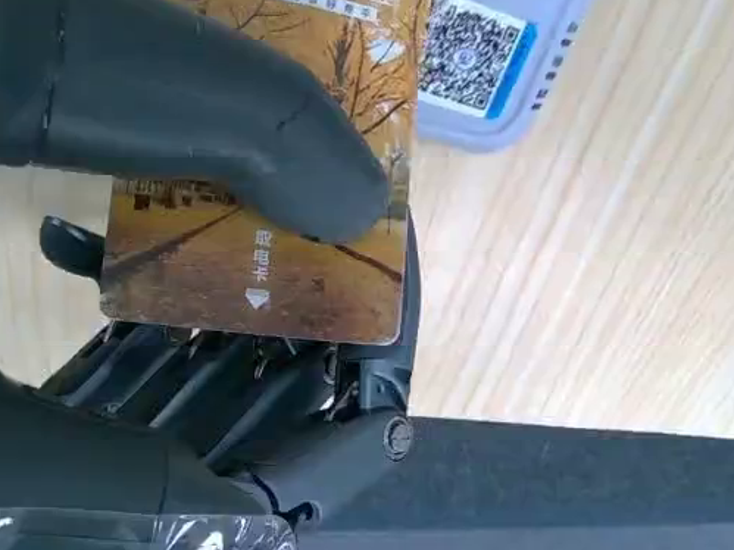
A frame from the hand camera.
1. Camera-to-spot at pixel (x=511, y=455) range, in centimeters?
The camera is separated from the spot at pixel (x=511, y=455) by 137.2 centimetres.
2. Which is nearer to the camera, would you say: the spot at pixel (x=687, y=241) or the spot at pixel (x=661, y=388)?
Of the spot at pixel (x=687, y=241) and the spot at pixel (x=661, y=388), the lower depth value goes to the spot at pixel (x=687, y=241).
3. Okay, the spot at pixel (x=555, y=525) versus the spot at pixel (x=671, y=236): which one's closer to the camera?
Weighing the spot at pixel (x=555, y=525) against the spot at pixel (x=671, y=236) for camera distance, the nearer is the spot at pixel (x=671, y=236).
